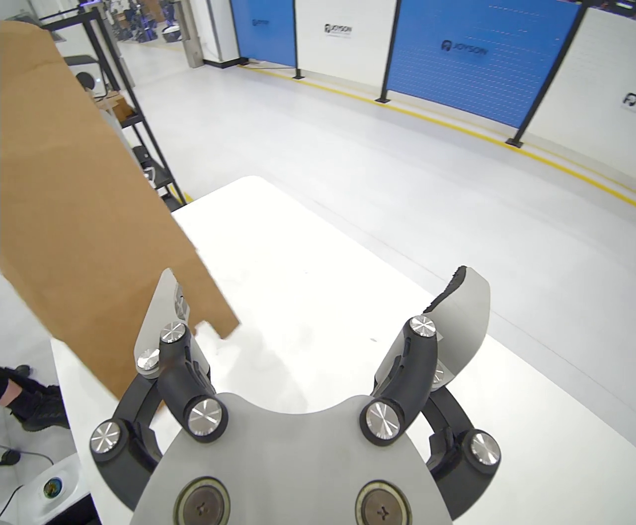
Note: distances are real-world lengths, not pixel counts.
The vector from pixel x=355, y=15 to pixel x=280, y=401 has a length of 3.3 metres.
The vector from pixel x=138, y=109 to pixel x=379, y=244 has a length of 1.3 metres.
The vector from pixel x=277, y=70 to pixel x=222, y=254 has a length of 3.8 metres.
Out of pixel x=379, y=244 and pixel x=222, y=254, the one further from the camera is pixel x=379, y=244.
From the viewpoint of this photo, pixel x=355, y=15 is 2.2 metres away.
The distance from the camera to pixel x=138, y=109 is 1.1 metres.
